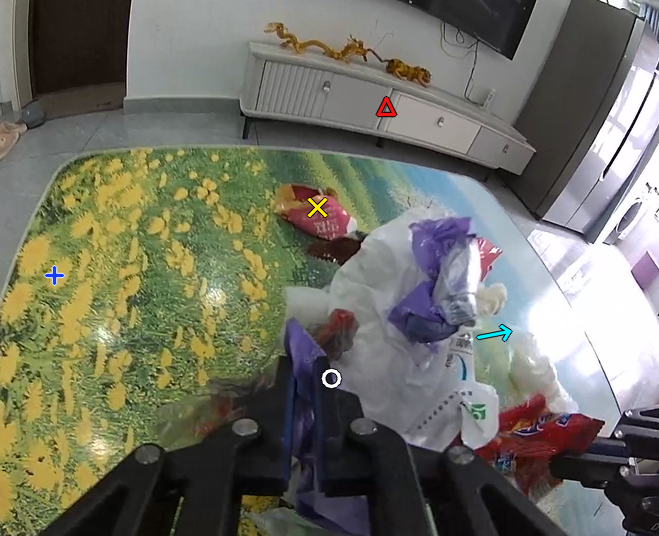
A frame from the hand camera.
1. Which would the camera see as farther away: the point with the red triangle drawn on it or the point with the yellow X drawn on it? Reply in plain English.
Of the point with the red triangle drawn on it and the point with the yellow X drawn on it, the one farther from the camera is the point with the red triangle drawn on it.
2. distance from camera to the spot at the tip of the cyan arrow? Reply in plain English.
The depth of the spot at the tip of the cyan arrow is 255 mm.
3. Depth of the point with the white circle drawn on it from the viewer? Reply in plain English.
Looking through the camera, the point with the white circle drawn on it is about 104 mm away.
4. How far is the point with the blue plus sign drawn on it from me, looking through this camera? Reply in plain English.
From the lens, the point with the blue plus sign drawn on it is about 159 mm away.
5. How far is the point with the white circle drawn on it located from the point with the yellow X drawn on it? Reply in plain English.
The distance of the point with the white circle drawn on it from the point with the yellow X drawn on it is about 160 mm.
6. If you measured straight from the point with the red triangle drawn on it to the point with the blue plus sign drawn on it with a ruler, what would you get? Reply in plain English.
The Euclidean distance from the point with the red triangle drawn on it to the point with the blue plus sign drawn on it measures 1466 mm.
